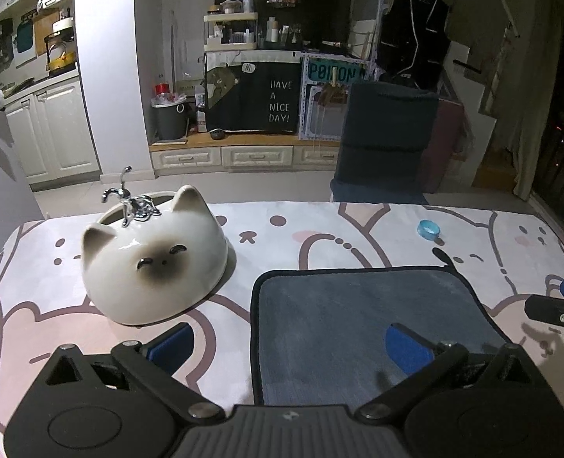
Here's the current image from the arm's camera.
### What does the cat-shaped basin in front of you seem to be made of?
Glazed ceramic, it seems.

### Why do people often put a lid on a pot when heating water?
To trap heat and boil faster.

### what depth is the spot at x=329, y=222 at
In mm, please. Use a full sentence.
The camera's distance to the spot at x=329, y=222 comes out to 442 millimeters.

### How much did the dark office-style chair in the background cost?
Can't tell from the photo.

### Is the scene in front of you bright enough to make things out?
Yes, it's well lit.

